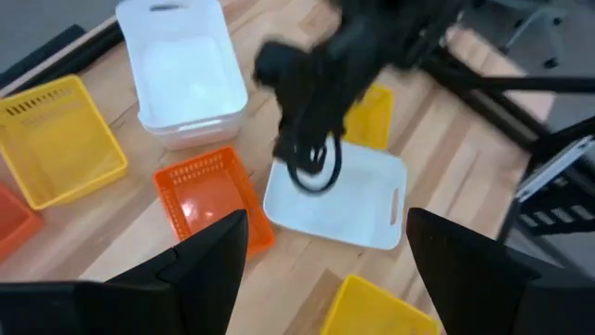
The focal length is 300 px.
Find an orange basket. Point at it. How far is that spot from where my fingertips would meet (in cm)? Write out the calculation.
Where the fingertips would meet: pixel (328, 223), depth ≈ 11.0 cm
Orange basket: pixel (208, 201), depth ≈ 45.3 cm
Forward = object depth - fingertip depth = 45.3 - 11.0 = 34.3 cm
Right of the fingertips ≈ -14.8 cm
Down from the fingertips ≈ 2.7 cm
Distance = √(forward² + right² + down²) = √(34.3² + (-14.8)² + 2.7²) = 37.5 cm
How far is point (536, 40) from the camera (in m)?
2.046
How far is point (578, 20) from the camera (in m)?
2.214
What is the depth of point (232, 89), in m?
0.446
